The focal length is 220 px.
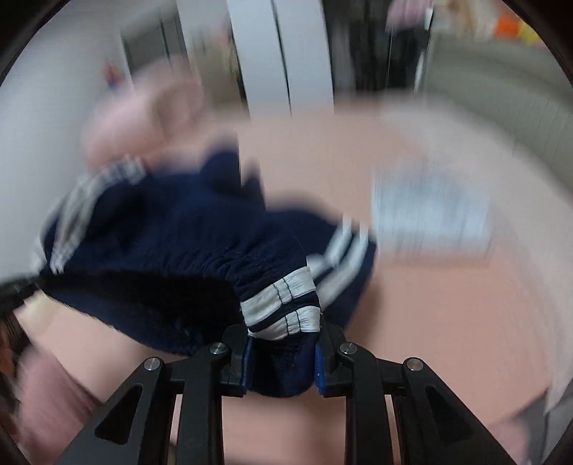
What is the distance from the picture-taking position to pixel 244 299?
91mm

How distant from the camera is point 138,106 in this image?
653 mm

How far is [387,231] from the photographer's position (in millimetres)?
314

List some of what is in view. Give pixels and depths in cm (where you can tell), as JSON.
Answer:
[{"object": "folded white patterned garment", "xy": [430, 210], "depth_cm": 29.9}, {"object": "shorts", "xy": [178, 250]}]

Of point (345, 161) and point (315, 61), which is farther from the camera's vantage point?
point (315, 61)

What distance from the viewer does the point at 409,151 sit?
49.2 cm

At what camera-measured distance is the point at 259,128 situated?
30.40 inches

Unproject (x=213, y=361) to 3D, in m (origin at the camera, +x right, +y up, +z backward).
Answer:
(-0.025, -0.041, -0.067)

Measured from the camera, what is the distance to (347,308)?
0.143 meters

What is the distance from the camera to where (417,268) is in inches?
10.33

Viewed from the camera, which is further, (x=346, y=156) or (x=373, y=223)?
(x=346, y=156)

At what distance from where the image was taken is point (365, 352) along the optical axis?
7.2 cm

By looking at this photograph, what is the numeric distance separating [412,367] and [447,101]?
1.336 m

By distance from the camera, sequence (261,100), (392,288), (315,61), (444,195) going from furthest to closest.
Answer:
1. (261,100)
2. (315,61)
3. (444,195)
4. (392,288)

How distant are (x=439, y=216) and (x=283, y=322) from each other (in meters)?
0.329

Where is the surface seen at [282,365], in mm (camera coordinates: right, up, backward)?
(-2, -56, -91)

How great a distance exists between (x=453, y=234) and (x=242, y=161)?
526 mm

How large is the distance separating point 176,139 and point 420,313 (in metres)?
1.122
